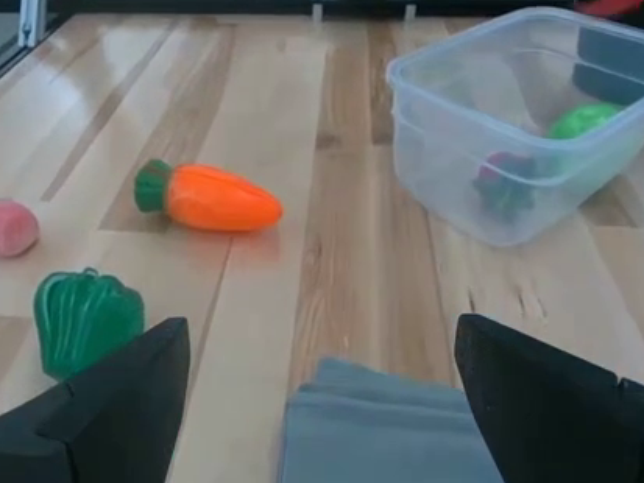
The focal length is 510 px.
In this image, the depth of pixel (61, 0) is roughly 58.8cm.
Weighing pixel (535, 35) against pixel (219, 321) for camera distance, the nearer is pixel (219, 321).
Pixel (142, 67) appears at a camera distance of 49.6cm.
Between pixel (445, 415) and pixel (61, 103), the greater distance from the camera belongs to pixel (61, 103).
